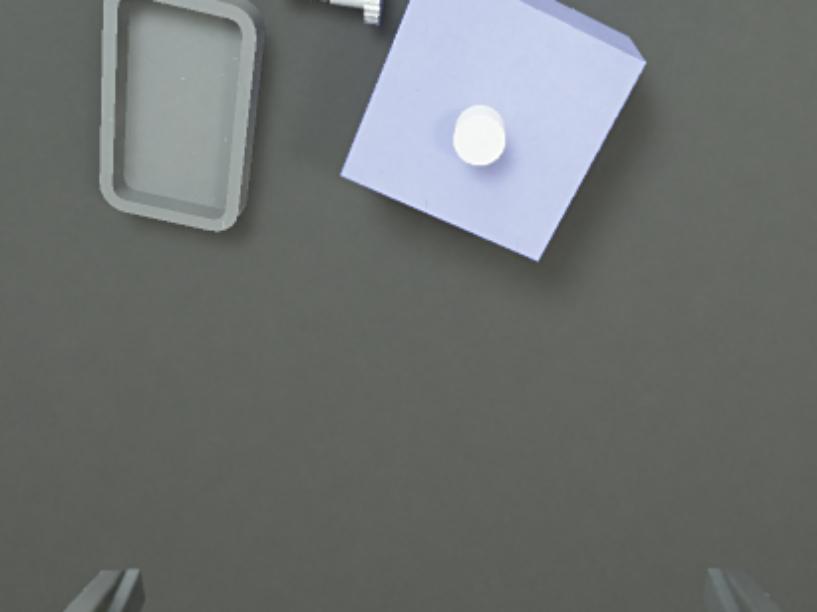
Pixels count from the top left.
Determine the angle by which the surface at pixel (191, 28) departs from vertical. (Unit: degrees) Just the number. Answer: 90
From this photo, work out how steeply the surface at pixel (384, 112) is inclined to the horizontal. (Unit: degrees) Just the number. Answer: 0
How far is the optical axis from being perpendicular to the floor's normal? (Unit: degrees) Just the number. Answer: 62
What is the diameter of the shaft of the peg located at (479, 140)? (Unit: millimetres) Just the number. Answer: 21
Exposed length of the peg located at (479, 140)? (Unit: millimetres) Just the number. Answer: 15
